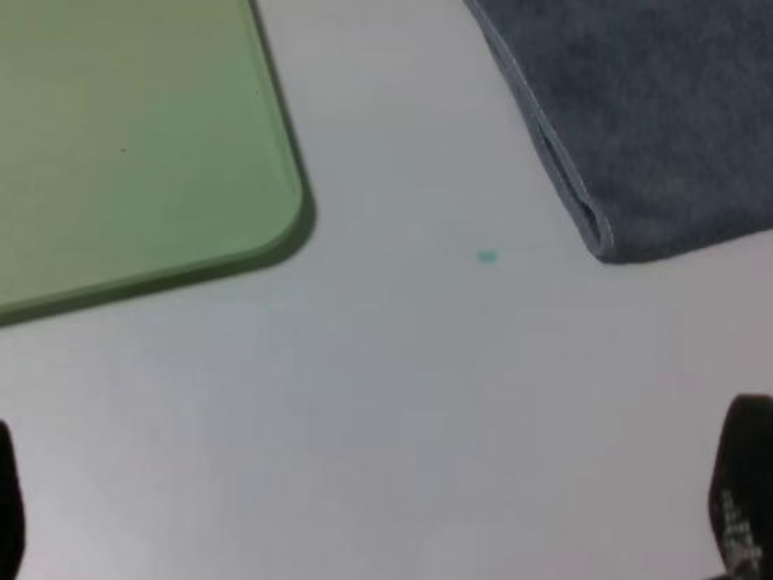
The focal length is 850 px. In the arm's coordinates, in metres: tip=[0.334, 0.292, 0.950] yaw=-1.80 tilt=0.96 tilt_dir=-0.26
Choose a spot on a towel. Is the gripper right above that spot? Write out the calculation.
Towel: at (628, 31)
Spot straight below the gripper: below the picture
Offset right in the picture ≈ 0.174 m
Offset up in the picture ≈ 0.325 m
Picture right, in the arm's axes = (cos(yaw), sin(yaw)) = (cos(-1.80), sin(-1.80)) = (-0.227, -0.974)
Picture up, in the arm's axes = (-sin(yaw), cos(yaw)) = (0.974, -0.227)
Move = offset right × picture right + offset up × picture up = 0.174 × (-0.227, -0.974) + 0.325 × (0.974, -0.227) = (0.277, -0.243) m
Goal = tip + move = (0.334, 0.292) + (0.277, -0.243) = (0.611, 0.049) m
Distance to move = √(0.277² + (-0.243)²) = 0.368 m
Lined up (within 0.02 m)? 0.368 ≥ 0.02, so no
